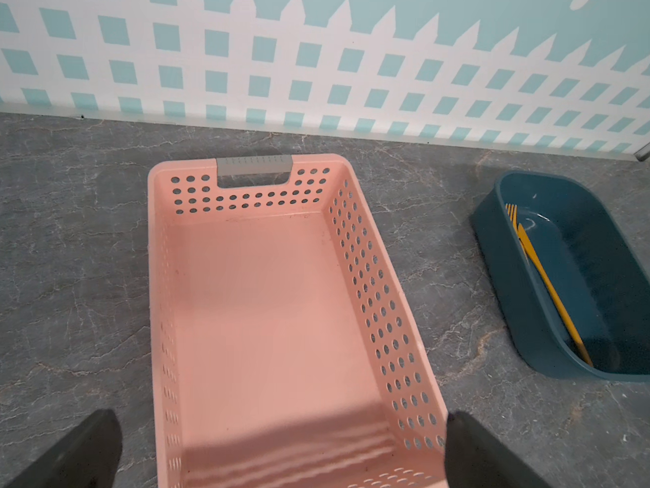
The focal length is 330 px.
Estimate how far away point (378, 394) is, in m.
0.332
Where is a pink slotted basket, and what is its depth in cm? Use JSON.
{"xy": [301, 411], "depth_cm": 31.2}
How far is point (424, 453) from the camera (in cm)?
27.2
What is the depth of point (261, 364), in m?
0.327
